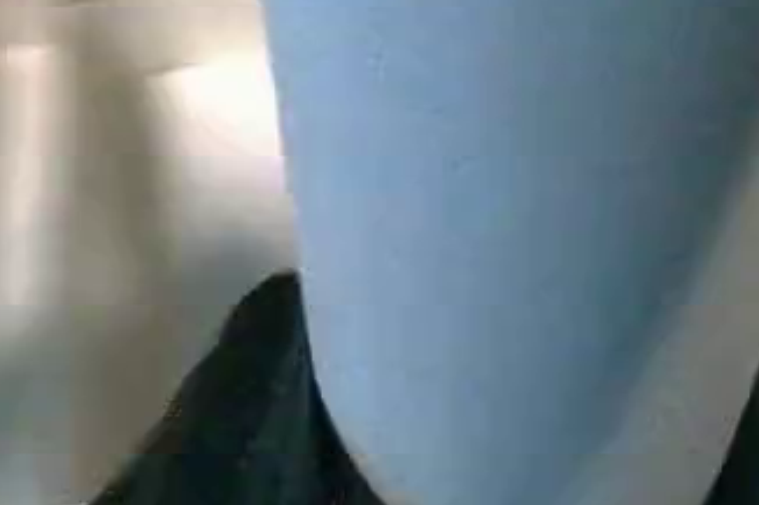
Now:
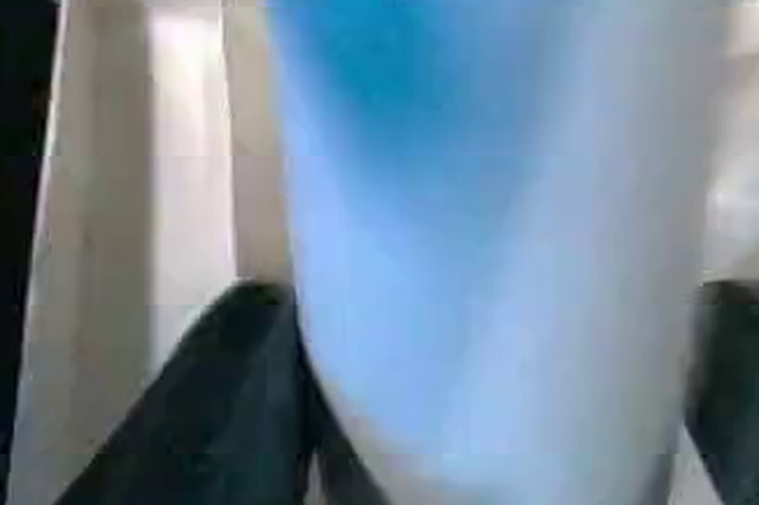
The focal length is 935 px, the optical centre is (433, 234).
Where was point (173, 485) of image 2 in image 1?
on the gripper
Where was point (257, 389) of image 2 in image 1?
on the gripper
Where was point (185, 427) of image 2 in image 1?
on the gripper
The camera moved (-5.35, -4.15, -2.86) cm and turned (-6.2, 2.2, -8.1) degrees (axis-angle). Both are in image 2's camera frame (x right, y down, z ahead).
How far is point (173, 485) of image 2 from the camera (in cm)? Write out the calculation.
Match in image 1: it moves with the camera, so can't triangulate
Depth ~ 6.8 cm
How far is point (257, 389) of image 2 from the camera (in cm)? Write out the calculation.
Match in image 1: it moves with the camera, so can't triangulate
Depth ~ 8.0 cm
